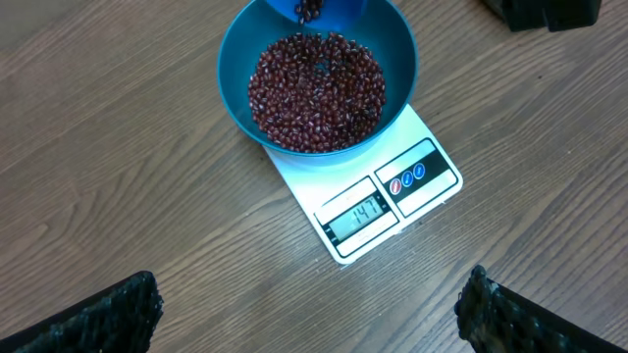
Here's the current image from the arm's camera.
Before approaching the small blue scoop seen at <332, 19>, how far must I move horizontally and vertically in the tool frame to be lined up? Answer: right by 0.017 m / up by 0.075 m
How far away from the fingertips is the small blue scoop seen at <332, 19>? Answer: 0.286 m
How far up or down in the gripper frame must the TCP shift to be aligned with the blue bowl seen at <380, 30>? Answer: up by 0.065 m
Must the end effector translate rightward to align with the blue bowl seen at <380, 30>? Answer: yes
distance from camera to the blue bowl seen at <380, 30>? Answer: 0.298 m
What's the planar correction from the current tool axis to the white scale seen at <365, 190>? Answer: right by 0.050 m / down by 0.080 m
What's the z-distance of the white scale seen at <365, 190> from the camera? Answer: 0.320 m
